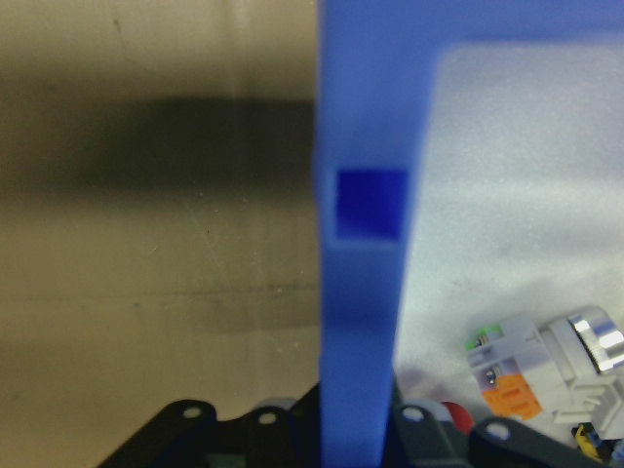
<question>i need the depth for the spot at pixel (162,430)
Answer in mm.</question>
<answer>Roughly 105 mm.</answer>
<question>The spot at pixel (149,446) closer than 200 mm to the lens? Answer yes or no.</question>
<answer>Yes.</answer>
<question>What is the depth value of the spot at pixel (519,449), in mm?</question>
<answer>Roughly 97 mm.</answer>
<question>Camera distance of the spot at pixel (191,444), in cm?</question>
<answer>Roughly 10.3 cm.</answer>
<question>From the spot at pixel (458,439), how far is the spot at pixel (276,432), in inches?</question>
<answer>Roughly 1.7 in.</answer>
